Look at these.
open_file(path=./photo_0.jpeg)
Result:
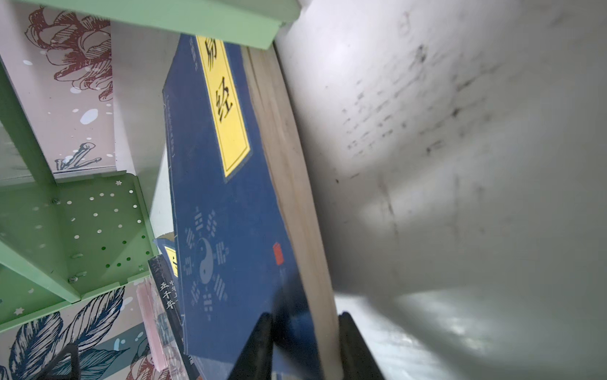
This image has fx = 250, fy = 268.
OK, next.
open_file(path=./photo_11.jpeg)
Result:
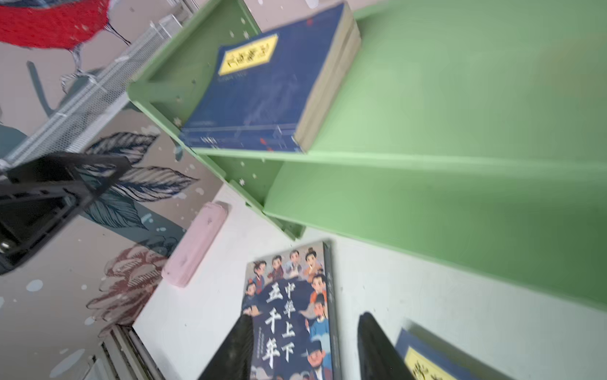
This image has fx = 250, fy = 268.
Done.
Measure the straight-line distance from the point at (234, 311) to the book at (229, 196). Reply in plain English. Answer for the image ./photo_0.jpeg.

It comes to 2.0 in.

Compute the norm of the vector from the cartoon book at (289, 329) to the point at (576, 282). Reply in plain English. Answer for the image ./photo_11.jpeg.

It's about 13.0 in.

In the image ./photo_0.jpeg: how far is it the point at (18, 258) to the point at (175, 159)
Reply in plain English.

approx 5.6 in

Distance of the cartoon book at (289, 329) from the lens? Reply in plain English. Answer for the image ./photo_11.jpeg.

Roughly 15.1 in.

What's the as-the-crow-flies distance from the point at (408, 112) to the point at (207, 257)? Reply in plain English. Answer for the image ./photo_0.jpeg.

I get 4.7 in.

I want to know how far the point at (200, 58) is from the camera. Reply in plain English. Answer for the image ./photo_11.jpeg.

I'd estimate 12.1 in.

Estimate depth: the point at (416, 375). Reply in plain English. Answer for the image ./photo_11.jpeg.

It's 11.3 in away.

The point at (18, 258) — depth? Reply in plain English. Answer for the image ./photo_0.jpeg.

The camera is 7.5 in from the point at (18, 258).

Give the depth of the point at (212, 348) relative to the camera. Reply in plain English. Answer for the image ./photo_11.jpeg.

It's 18.4 in away.

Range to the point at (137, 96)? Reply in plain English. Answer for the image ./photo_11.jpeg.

The depth is 10.2 in.

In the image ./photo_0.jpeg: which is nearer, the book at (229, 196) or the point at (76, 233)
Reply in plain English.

It looks like the book at (229, 196) is nearer.

